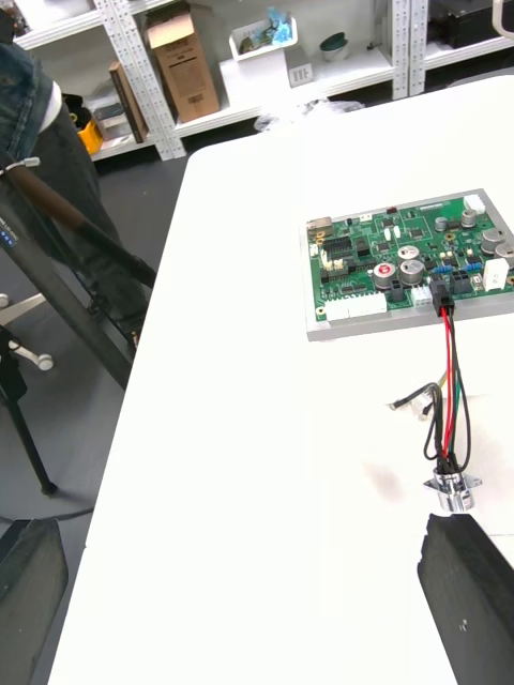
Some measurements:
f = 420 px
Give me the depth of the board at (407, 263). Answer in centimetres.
36.9 centimetres
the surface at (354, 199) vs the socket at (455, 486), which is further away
the surface at (354, 199)
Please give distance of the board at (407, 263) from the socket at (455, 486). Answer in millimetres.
188 millimetres
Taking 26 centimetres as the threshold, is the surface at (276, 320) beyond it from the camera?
yes
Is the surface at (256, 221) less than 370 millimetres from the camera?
no
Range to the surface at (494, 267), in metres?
0.326 metres
